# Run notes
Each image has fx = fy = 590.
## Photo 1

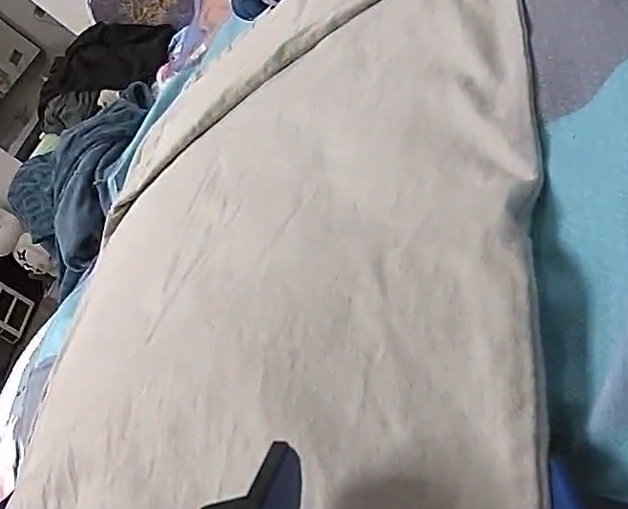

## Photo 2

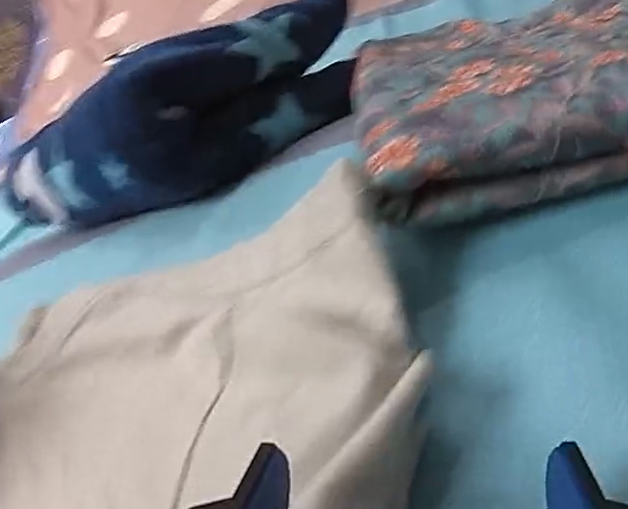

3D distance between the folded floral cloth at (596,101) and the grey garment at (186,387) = 17.4 cm.
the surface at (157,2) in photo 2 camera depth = 96.7 cm.
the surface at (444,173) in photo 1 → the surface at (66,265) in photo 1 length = 123.1 cm.
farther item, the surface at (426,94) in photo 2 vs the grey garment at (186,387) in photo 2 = The surface at (426,94) in photo 2.
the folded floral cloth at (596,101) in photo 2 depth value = 18.0 cm.
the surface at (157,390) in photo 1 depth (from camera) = 24.3 cm.
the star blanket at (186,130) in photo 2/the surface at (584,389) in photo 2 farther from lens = The star blanket at (186,130) in photo 2.
